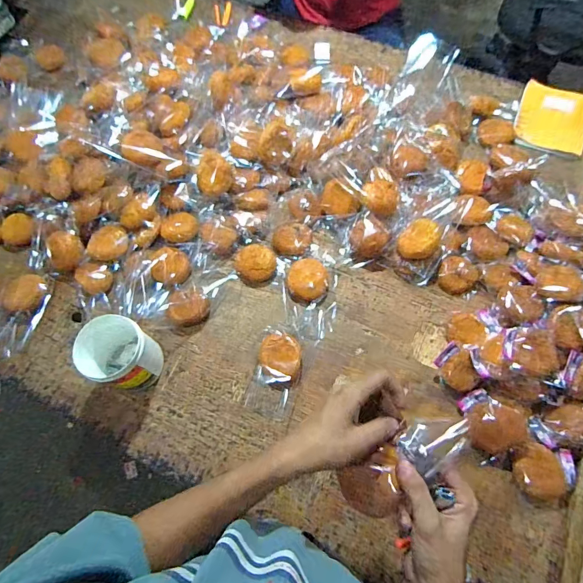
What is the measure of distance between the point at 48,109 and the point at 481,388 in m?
1.14

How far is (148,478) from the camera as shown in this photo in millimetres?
640

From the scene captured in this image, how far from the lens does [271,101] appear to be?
888 mm

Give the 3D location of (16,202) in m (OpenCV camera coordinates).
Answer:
(-0.641, -0.207, 0.850)

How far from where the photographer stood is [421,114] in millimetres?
908

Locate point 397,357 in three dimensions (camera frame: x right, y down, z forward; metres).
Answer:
(0.205, 0.129, 0.724)

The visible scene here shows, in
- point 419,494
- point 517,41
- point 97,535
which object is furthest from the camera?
point 517,41

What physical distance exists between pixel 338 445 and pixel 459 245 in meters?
0.59

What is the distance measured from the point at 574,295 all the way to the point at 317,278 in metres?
0.46

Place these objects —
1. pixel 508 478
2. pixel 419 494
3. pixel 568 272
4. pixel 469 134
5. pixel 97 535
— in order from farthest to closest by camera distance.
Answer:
1. pixel 469 134
2. pixel 568 272
3. pixel 508 478
4. pixel 419 494
5. pixel 97 535

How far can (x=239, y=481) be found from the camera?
382mm

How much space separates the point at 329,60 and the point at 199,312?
814 millimetres

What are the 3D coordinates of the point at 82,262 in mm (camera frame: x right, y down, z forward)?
(-447, -61, 783)

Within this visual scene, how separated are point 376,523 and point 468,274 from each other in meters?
0.49

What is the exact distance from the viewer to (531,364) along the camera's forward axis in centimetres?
62.7

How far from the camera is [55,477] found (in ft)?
2.12

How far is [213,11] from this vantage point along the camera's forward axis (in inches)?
45.15

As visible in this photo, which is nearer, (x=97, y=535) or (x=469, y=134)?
(x=97, y=535)

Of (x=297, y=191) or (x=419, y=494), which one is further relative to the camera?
(x=297, y=191)

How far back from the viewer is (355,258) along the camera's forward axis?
2.589 ft

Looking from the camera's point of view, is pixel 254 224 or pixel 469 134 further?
pixel 469 134

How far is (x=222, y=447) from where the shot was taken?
26.18 inches

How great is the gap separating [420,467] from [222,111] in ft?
2.63
